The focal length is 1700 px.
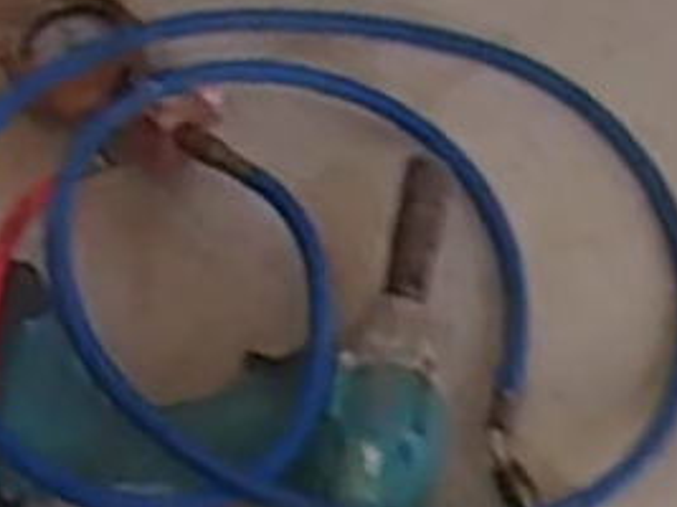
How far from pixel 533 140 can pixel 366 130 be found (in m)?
0.093

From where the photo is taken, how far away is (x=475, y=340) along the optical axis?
81.9 cm

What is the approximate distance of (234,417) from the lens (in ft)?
2.555

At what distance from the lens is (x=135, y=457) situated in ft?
2.406

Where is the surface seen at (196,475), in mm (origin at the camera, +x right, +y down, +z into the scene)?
(-61, 95, 727)

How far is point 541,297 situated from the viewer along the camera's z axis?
0.855 meters

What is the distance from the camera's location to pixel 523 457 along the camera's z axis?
810 mm

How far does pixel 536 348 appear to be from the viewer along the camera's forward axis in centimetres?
83.1

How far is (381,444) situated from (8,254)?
204mm

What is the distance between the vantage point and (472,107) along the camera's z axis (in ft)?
3.016

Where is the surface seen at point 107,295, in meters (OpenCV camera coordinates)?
(-0.126, 0.023, 0.922)

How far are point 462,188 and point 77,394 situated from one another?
0.223 meters

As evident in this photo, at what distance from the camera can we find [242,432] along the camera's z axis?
77.1 cm

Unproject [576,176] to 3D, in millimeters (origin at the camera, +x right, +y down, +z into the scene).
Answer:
(125, -41, 897)

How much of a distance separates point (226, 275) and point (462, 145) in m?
0.146

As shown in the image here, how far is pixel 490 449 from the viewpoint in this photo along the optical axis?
0.811m
